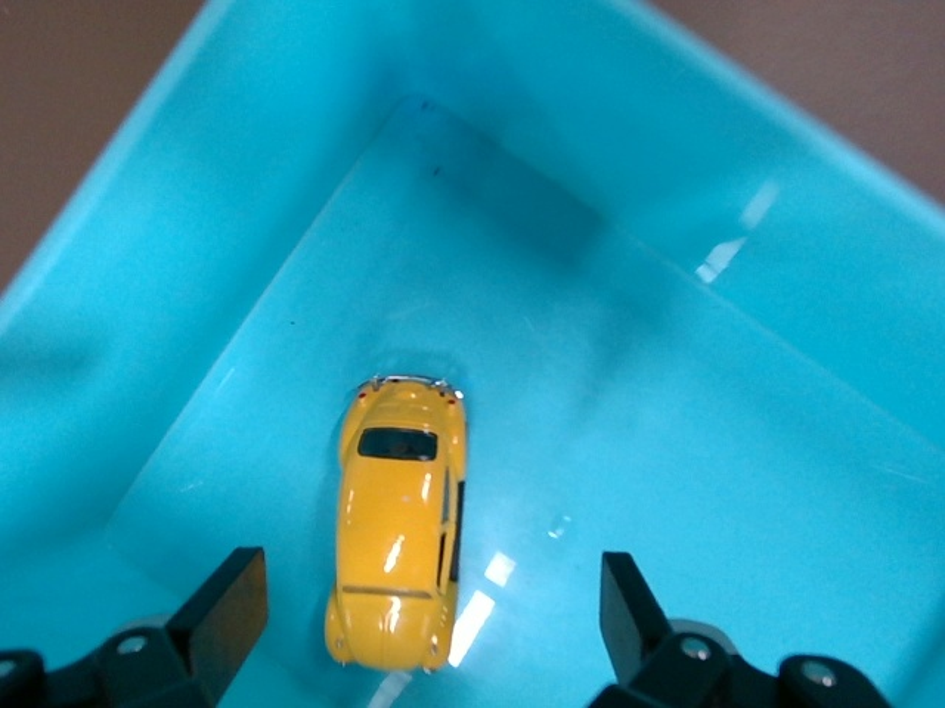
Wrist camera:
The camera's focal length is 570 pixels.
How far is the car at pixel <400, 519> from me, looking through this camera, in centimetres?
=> It's roughly 19.1 centimetres from the lens.
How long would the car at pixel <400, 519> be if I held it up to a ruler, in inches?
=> That's around 4.1 inches.
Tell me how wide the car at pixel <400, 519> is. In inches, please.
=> About 1.7 inches across.
